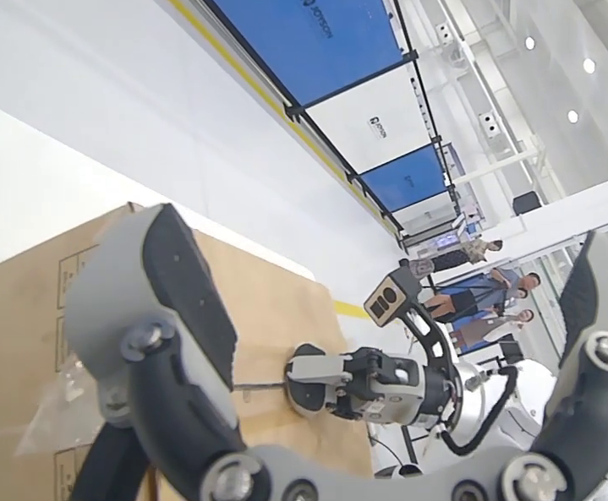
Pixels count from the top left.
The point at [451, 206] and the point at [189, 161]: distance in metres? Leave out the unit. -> 4.37
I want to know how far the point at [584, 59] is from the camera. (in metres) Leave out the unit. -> 4.57
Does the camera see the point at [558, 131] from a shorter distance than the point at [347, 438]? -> no
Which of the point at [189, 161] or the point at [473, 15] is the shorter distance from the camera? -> point at [189, 161]
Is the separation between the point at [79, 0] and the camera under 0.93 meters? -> no
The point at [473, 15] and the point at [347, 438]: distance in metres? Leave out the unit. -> 7.26
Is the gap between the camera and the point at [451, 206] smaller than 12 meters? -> yes
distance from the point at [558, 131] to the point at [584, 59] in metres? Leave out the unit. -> 1.27
